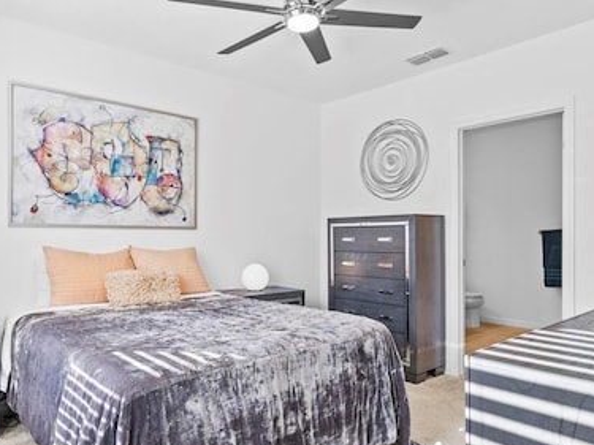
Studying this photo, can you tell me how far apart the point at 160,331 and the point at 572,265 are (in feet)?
9.03

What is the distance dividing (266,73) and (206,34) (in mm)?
921

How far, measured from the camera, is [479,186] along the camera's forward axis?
6144mm

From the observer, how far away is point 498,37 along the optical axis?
11.4ft

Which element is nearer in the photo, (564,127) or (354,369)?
(354,369)

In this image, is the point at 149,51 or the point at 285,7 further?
the point at 149,51

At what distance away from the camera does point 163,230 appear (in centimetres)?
385

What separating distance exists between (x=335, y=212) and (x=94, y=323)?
2964 mm

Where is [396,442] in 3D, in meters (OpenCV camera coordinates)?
(0.51, 1.13, 2.48)

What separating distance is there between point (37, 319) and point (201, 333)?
3.55 ft

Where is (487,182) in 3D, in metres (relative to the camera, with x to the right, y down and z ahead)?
(2.36, -0.49, 6.09)

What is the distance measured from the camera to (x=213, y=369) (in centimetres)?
183

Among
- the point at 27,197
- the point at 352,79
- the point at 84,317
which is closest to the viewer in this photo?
the point at 84,317

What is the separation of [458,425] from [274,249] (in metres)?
2.33

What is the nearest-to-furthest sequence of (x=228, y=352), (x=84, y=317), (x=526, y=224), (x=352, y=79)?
(x=228, y=352) → (x=84, y=317) → (x=352, y=79) → (x=526, y=224)

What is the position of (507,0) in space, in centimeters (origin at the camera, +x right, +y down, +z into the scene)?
(127, -134, 296)

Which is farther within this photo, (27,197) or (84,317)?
(27,197)

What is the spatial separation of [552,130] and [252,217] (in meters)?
3.58

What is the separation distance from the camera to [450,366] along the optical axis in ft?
13.1

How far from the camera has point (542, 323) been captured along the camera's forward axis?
560 cm

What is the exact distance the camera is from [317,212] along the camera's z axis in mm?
5130

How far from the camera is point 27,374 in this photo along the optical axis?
2.42 meters

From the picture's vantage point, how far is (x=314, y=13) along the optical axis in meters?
2.28
